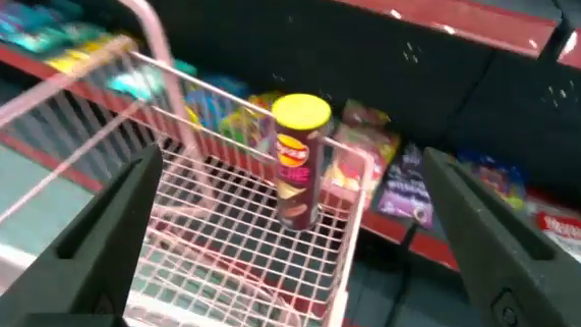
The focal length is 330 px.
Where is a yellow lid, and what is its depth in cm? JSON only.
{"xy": [301, 110], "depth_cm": 41.3}
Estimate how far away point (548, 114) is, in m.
0.697
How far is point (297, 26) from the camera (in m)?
0.818
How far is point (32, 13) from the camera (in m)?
1.092
